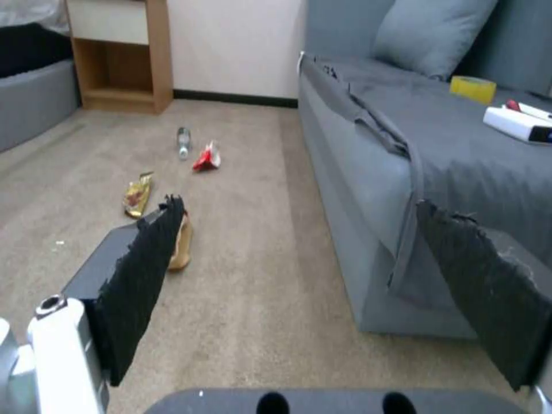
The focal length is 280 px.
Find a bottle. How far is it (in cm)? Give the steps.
Location: (183, 135)
Opposite edges: (183, 127), (184, 159)
Span in the image = √((184 - 183)² + (159 - 127)²) = 32 px
True span ≈ 13.0 cm
Distance from the camera = focal length × true span / span in the image = 280 × 13.0 / 32 = 113.8 cm
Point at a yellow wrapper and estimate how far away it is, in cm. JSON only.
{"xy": [137, 196], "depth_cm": 89.6}
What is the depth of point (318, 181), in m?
1.005
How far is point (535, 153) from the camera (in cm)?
50.6
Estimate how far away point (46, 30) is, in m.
1.301
